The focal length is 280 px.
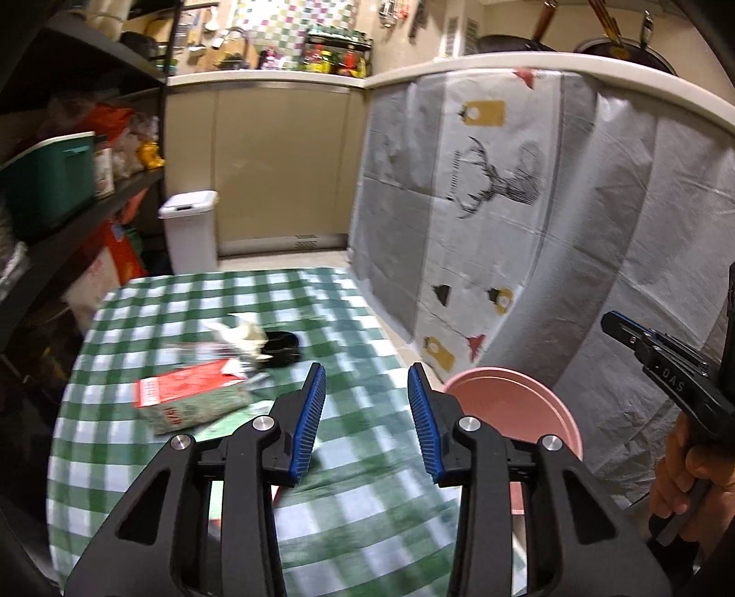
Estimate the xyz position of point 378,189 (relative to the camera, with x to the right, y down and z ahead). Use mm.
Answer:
(35, -386, 943)

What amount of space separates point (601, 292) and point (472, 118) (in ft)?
1.409

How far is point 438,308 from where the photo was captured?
725mm

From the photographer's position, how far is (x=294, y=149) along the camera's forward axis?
100.8 cm

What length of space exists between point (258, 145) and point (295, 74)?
330mm

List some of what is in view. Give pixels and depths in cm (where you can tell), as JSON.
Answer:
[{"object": "crumpled white wrapper", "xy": [241, 333], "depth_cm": 30.4}, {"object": "white lidded bin", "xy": [191, 230], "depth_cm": 78.9}, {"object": "grey deer-print cover", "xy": [483, 193], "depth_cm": 52.4}, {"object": "green-checked table", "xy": [103, 452]}, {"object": "black round lid", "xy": [283, 347], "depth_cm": 32.4}]

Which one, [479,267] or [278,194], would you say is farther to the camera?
[278,194]

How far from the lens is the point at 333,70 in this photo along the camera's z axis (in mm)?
1190

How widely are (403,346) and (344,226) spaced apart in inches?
27.80

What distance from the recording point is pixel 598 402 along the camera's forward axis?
1.063ft

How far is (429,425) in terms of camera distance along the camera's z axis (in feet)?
0.250

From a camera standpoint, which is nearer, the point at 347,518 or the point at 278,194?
the point at 347,518

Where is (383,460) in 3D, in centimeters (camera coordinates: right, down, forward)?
(1.5, 15.6, 24.1)

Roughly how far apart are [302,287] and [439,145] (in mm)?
469

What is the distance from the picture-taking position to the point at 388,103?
0.807 meters

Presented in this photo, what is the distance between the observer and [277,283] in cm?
48.4

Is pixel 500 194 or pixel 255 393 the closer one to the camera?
pixel 255 393

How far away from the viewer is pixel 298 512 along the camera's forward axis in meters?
0.185
